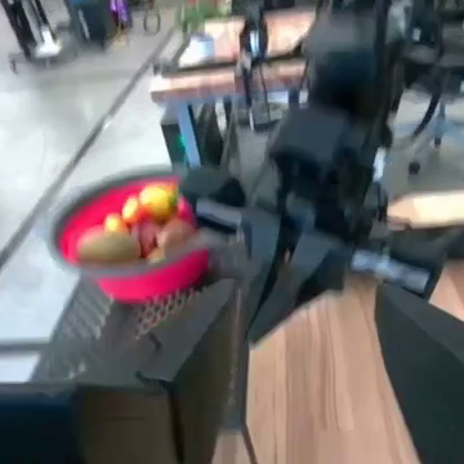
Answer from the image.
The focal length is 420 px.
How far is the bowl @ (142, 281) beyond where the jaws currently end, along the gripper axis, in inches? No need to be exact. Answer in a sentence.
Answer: For the fingertips to be even with the bowl @ (142, 281), the arm must advance 12 inches.
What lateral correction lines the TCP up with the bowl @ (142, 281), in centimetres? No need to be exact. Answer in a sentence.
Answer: Lining my fingers up with the bowl @ (142, 281) takes a sideways move of 15 centimetres left.
